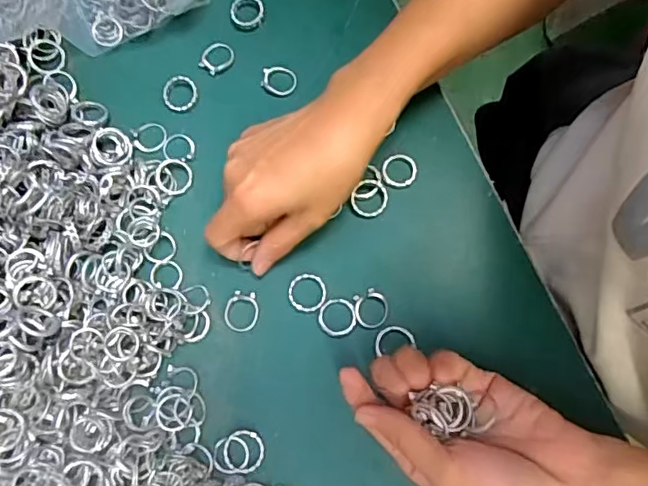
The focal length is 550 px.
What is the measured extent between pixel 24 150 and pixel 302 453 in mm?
259

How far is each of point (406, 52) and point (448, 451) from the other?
0.206 metres

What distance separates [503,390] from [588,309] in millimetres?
83

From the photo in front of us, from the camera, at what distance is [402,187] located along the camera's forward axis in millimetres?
359

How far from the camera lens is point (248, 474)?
12.60 inches

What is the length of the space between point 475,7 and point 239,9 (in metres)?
0.167

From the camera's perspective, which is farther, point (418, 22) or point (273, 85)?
point (273, 85)

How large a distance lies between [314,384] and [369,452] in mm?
51

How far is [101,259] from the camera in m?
0.339

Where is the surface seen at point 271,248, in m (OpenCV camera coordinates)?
(-0.032, 0.003, 0.328)

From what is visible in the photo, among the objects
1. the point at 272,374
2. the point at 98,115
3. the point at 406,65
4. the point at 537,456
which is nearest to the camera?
the point at 537,456

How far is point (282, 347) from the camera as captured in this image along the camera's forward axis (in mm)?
339

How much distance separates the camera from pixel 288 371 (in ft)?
1.105

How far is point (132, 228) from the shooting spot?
342mm

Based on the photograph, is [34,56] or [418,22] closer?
[418,22]

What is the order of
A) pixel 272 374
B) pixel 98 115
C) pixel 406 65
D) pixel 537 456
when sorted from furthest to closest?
pixel 98 115 → pixel 272 374 → pixel 406 65 → pixel 537 456

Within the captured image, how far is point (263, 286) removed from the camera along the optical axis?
345 mm

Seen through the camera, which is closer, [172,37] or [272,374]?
[272,374]

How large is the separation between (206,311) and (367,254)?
0.107 m

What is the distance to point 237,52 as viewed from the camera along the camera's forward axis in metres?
0.384

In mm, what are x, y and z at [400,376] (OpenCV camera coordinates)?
(37, 65, 271)

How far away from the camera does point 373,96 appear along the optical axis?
299 mm

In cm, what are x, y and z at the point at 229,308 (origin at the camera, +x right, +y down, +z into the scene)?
(-5.9, 4.1, 34.3)
